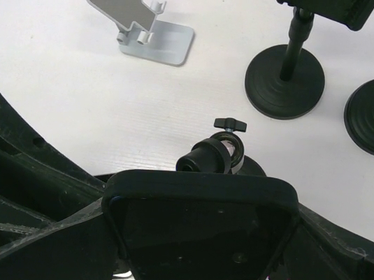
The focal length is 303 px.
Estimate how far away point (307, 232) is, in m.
0.105
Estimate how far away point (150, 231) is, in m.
0.117
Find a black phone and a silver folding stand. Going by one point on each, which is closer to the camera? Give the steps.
Black phone: at (191, 244), depth ≈ 12.2 cm
Silver folding stand: at (146, 27), depth ≈ 41.9 cm
Compare the depths: 12.2 < 41.9
Closer to the camera: black phone
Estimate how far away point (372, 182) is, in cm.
40.0
